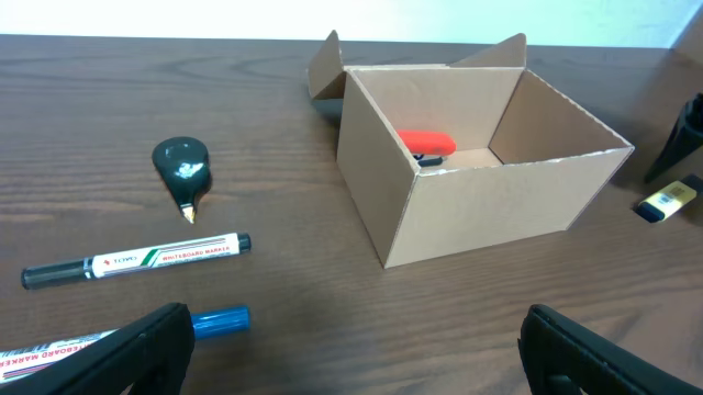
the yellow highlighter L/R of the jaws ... right
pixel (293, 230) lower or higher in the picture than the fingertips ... higher
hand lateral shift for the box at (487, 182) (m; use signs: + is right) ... +0.088
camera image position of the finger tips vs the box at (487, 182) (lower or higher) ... lower
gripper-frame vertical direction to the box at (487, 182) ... down
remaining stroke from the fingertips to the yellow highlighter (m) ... 0.248
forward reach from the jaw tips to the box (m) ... 0.145
